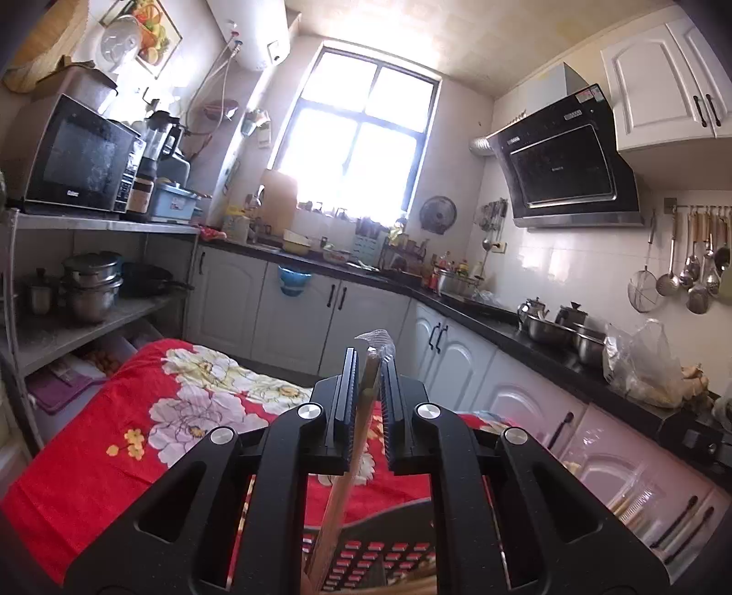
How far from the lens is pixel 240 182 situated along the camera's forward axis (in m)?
1.81

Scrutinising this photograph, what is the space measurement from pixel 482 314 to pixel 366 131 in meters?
1.73

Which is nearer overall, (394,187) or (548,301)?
(548,301)

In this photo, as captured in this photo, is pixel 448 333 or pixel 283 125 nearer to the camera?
pixel 448 333

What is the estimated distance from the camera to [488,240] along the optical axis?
6.163ft

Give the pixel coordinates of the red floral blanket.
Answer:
[115, 467]

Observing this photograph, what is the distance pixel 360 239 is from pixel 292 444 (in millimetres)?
2024

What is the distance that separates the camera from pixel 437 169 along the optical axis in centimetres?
207.3

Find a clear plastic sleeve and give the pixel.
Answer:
(366, 393)

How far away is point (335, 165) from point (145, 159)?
1510 millimetres

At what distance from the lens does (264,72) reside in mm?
1465

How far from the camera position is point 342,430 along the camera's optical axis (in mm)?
71

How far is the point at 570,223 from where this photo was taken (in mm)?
1079

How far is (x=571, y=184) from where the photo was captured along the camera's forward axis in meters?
0.99

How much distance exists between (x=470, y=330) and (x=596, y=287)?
25.52 inches

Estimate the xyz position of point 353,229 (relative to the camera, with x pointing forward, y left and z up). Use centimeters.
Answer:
(203.8, 8.8, 45.4)

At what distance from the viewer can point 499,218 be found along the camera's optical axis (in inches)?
70.69

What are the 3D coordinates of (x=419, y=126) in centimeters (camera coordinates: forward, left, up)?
(209.9, -46.2, 141.9)

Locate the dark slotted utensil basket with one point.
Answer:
[379,556]

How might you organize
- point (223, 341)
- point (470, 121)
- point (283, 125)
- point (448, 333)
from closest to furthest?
1. point (448, 333)
2. point (223, 341)
3. point (283, 125)
4. point (470, 121)
